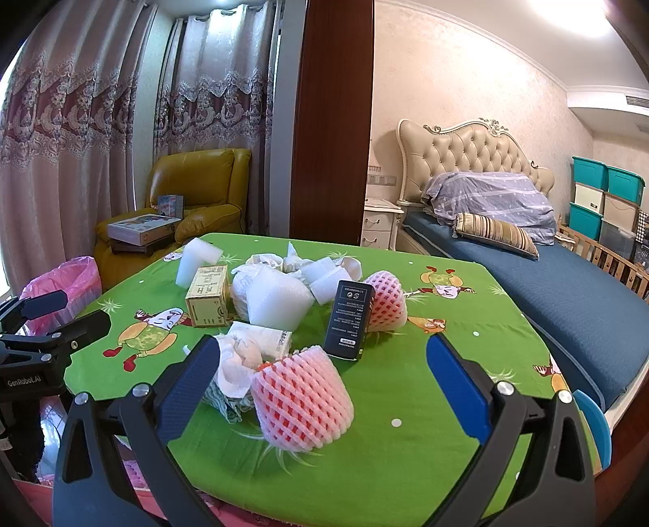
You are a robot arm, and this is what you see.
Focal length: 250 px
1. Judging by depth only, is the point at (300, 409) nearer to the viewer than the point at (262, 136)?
Yes
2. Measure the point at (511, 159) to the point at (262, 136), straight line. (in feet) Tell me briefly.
Somewhere around 7.5 feet.
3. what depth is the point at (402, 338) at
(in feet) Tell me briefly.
Around 1.0 feet.
